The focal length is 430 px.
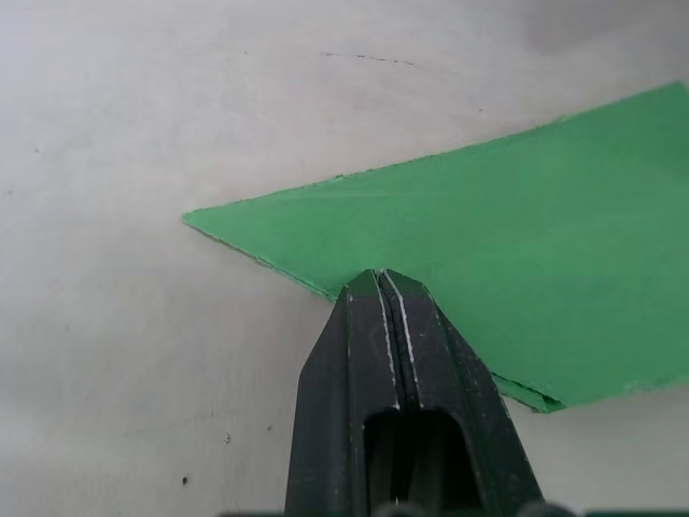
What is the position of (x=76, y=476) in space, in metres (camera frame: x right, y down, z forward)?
(-0.056, 0.045, 0.087)

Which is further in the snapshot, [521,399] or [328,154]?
[328,154]

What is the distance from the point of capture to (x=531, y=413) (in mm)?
88

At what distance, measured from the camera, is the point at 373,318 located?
70mm

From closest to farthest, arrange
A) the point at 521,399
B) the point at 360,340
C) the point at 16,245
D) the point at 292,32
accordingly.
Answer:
the point at 360,340 < the point at 521,399 < the point at 16,245 < the point at 292,32

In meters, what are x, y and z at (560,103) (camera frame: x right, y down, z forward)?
(0.068, -0.049, 0.133)

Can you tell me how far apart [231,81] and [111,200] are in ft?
0.18

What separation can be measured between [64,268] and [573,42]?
0.17m

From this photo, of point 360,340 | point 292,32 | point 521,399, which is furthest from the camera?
point 292,32

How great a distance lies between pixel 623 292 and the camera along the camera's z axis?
0.10 meters

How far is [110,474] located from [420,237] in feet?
0.29

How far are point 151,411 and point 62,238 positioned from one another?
5.3 cm

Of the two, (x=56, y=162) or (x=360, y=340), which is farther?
(x=56, y=162)

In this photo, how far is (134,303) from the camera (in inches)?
4.08

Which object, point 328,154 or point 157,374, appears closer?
point 157,374

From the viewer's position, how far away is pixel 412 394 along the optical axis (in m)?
0.06

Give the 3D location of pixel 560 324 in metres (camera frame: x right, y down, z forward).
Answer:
(0.049, 0.015, 0.096)

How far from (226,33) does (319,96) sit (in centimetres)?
4.5

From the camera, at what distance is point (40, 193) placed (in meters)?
0.12

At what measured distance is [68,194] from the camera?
4.61 inches

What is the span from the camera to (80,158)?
12.3 cm

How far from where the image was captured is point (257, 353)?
0.10 m

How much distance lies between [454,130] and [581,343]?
2.73 inches
